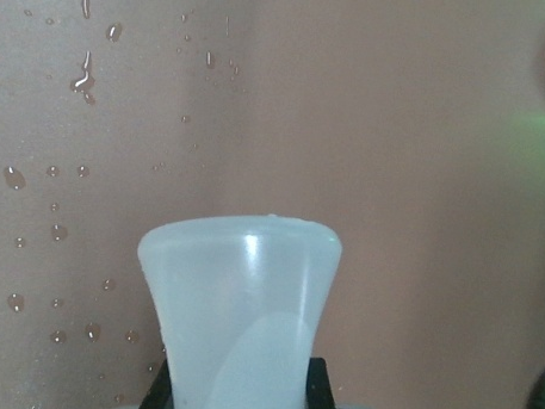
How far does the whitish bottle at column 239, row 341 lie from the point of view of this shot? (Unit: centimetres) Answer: Around 12.9 centimetres.
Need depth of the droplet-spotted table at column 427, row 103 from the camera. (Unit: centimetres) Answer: 48.0 centimetres, roughly.
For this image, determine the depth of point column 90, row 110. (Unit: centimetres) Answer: It's roughly 35.7 centimetres from the lens.
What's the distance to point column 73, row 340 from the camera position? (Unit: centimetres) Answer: 37.6 centimetres, roughly.
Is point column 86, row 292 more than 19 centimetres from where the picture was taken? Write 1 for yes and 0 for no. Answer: 1
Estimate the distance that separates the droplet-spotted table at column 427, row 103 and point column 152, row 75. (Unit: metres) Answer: 0.280 metres
